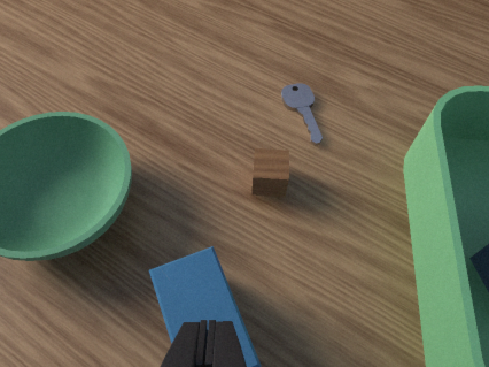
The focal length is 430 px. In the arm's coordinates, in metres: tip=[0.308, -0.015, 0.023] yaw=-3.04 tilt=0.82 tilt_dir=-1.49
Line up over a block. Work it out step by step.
Block: at (200, 298)
Spot straight below the gripper: (211, 345)
Gap right in the picture ≈ -0.004 m
Gap up in the picture ≈ 0.018 m
Picture right, in the arm's axes = (cos(yaw), sin(yaw)) = (cos(-3.04), sin(-3.04)) = (-0.995, -0.101)
Picture up, in the arm's axes = (-sin(yaw), cos(yaw)) = (0.101, -0.995)
Move = gap right * picture right + gap up * picture up = -0.004 * (-0.995, -0.101) + 0.018 * (0.101, -0.995) = (0.006, -0.018) m
Goal = tip + move = (0.308, -0.015) + (0.006, -0.018) = (0.314, -0.033) m
Length of the move = sqrt(0.006^2 + (-0.018)^2) = 0.019 m
Already lined up (within 0.02 m)? 0.019 < 0.02, so yes
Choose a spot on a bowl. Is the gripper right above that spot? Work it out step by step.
Bowl: at (44, 186)
Spot straight below the gripper: (211, 345)
Gap right in the picture ≈ -0.090 m
Gap up in the picture ≈ 0.089 m
Picture right, in the arm's axes = (cos(yaw), sin(yaw)) = (cos(-3.04), sin(-3.04)) = (-0.995, -0.101)
Picture up, in the arm's axes = (-sin(yaw), cos(yaw)) = (0.101, -0.995)
Move = gap right * picture right + gap up * picture up = -0.090 * (-0.995, -0.101) + 0.089 * (0.101, -0.995) = (0.099, -0.079) m
Goal = tip + move = (0.308, -0.015) + (0.099, -0.079) = (0.407, -0.094) m
Length of the move = sqrt(0.099^2 + (-0.079)^2) = 0.127 m
Lined up (within 0.02 m)? 0.127 >= 0.02, so no
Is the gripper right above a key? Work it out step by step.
Key: at (302, 107)
Spot straight below the gripper: (211, 345)
Gap right in the picture ≈ 0.054 m
Gap up in the picture ≈ 0.142 m
Picture right, in the arm's axes = (cos(yaw), sin(yaw)) = (cos(-3.04), sin(-3.04)) = (-0.995, -0.101)
Picture up, in the arm's axes = (-sin(yaw), cos(yaw)) = (0.101, -0.995)
Move = gap right * picture right + gap up * picture up = 0.054 * (-0.995, -0.101) + 0.142 * (0.101, -0.995) = (-0.039, -0.147) m
Goal = tip + move = (0.308, -0.015) + (-0.039, -0.147) = (0.269, -0.162) m
Length of the move = sqrt((-0.039)^2 + (-0.147)^2) = 0.152 m
Lined up (within 0.02 m)? 0.152 >= 0.02, so no
